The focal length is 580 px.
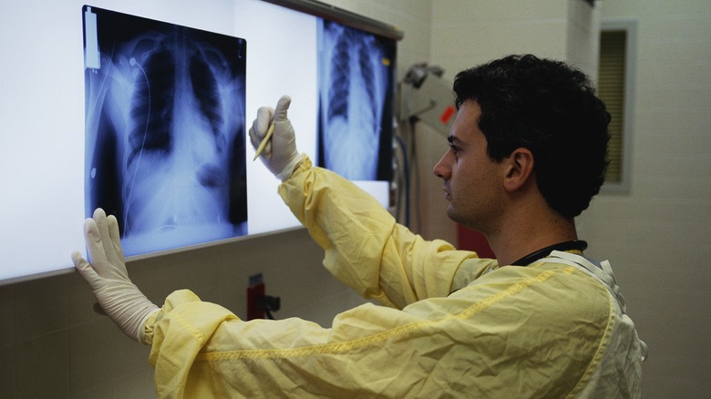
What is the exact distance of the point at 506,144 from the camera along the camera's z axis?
1.12 metres

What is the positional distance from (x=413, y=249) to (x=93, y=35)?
0.86m

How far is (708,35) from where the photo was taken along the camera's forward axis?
313cm

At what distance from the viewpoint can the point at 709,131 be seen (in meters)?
3.13

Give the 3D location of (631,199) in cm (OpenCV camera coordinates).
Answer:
(156, 0, 331)

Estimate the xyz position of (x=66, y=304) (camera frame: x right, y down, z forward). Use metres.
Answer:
(-0.56, 0.21, 1.14)

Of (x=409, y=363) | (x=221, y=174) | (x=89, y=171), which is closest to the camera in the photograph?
(x=409, y=363)

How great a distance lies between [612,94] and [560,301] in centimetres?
278

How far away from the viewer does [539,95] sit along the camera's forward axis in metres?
1.11

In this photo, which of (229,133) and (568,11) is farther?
(568,11)

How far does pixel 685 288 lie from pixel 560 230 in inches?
100

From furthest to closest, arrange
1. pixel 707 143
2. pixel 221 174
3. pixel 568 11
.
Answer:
1. pixel 707 143
2. pixel 568 11
3. pixel 221 174

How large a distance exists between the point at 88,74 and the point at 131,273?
0.43 m

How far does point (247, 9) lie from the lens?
4.58 feet

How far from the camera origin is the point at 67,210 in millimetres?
1053

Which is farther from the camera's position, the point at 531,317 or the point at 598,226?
the point at 598,226

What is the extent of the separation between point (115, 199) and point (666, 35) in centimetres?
313

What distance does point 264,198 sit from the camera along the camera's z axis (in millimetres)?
1508

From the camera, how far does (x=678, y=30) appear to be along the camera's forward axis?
318cm

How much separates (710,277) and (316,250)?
2.44m

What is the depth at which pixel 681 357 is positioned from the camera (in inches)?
127

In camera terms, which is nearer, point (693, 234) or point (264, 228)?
point (264, 228)

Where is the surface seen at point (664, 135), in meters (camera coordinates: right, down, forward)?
(1.71, -0.35, 3.22)
